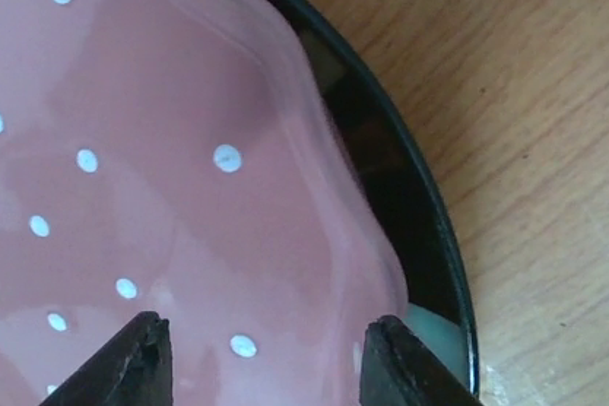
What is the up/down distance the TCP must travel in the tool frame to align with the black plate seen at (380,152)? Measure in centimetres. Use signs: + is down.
-1.8
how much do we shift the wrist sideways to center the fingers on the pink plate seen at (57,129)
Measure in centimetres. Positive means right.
-5.1
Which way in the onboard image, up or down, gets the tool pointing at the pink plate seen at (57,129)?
up
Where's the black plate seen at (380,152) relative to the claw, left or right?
right
